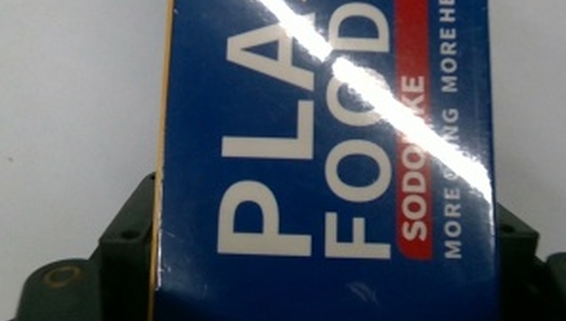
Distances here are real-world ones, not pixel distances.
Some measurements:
the spot at column 37, row 245 to the spot at column 272, row 18 dist:
9 centimeters
the spot at column 161, row 247 camera depth:
6 centimeters
depth reading for the spot at column 513, row 140:
12 centimeters
farther of the spot at column 18, row 58 and the spot at column 304, row 96:
The spot at column 18, row 58
foreground pick, the spot at column 37, row 245 vs the spot at column 341, row 274:
The spot at column 341, row 274
camera depth of the spot at column 272, row 18:
6 centimeters
direct distance the spot at column 18, row 58–the spot at column 341, row 274:
11 centimeters
